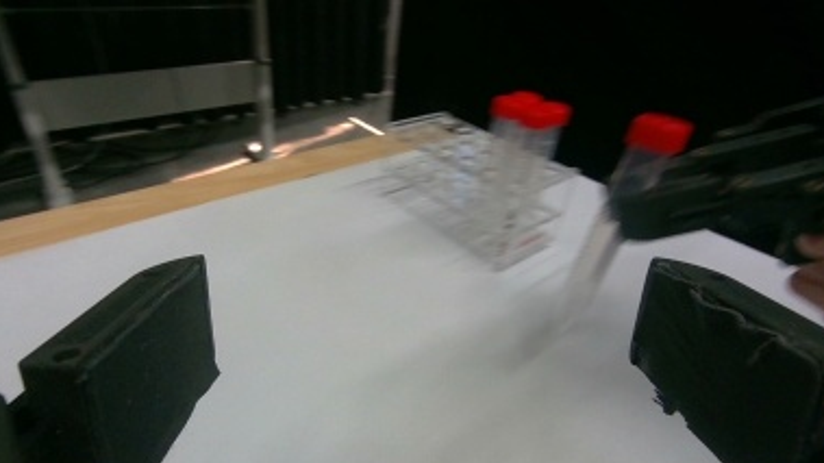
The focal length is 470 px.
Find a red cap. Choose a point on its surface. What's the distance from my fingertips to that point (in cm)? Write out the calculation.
Where the fingertips would meet: pixel (418, 293), depth ≈ 11.4 cm
Red cap: pixel (657, 131), depth ≈ 19.3 cm
Ahead = object depth - fingertip depth = 19.3 - 11.4 = 7.9 cm
Right of the fingertips ≈ 10.5 cm
Down from the fingertips ≈ -6.1 cm
Distance = sqrt(ahead^2 + right^2 + down^2) = sqrt(7.9^2 + 10.5^2 + (-6.1)^2) = 14.5 cm
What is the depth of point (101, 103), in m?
1.51
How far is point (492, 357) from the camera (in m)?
0.31
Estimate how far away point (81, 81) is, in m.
1.45
